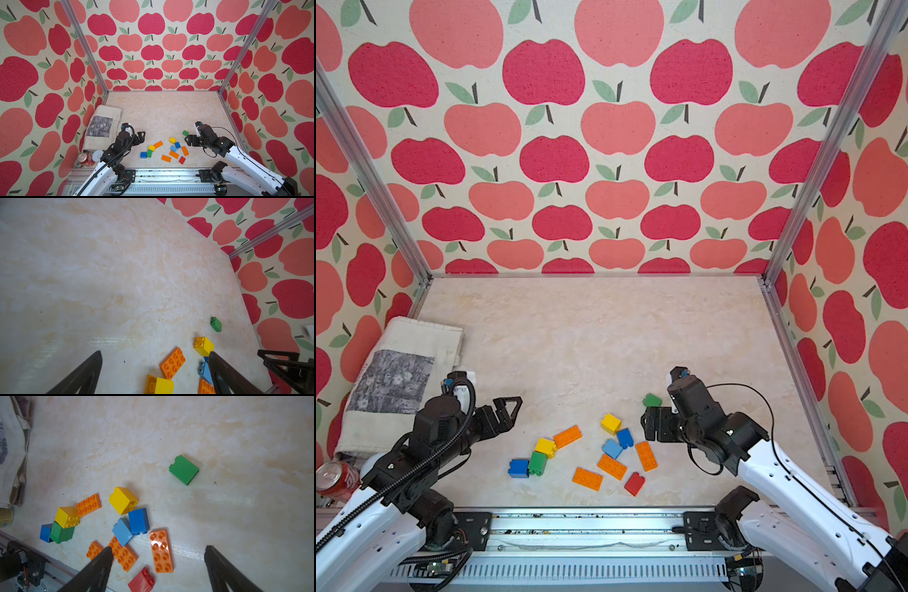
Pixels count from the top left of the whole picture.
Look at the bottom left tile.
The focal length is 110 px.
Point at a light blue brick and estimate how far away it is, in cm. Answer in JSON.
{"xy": [122, 531], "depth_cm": 21.2}
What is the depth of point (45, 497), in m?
0.33
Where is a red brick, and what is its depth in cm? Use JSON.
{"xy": [142, 581], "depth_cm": 19.2}
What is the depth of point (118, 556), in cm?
21.9
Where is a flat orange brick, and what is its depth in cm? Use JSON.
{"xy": [124, 555], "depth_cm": 21.2}
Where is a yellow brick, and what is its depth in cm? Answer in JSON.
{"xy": [123, 500], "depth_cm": 19.7}
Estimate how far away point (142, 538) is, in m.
0.21
